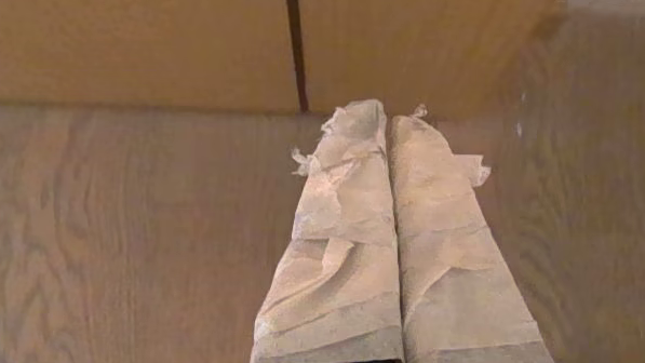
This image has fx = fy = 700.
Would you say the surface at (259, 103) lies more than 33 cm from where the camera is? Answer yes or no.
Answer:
Yes.
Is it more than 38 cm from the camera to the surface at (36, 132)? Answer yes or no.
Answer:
Yes.
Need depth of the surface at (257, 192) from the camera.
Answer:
Around 65.6 cm.
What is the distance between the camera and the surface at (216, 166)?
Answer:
Looks like 66.0 cm.
